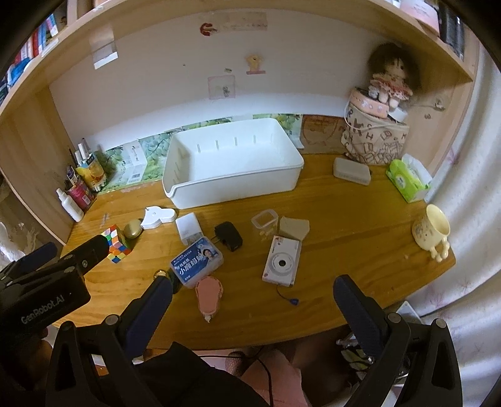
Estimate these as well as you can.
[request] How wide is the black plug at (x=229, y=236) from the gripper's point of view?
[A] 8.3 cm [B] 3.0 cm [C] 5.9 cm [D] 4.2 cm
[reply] D
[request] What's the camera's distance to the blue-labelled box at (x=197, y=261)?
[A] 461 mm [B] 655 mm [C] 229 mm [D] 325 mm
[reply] D
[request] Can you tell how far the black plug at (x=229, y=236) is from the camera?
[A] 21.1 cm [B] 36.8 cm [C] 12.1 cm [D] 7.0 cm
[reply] B
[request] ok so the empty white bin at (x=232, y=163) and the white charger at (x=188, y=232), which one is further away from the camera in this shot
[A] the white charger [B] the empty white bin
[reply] B
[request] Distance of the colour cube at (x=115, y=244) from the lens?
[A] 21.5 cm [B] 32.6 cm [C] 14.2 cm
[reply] B
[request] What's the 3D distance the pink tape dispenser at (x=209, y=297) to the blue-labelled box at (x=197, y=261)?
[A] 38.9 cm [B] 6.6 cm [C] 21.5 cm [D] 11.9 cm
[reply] B
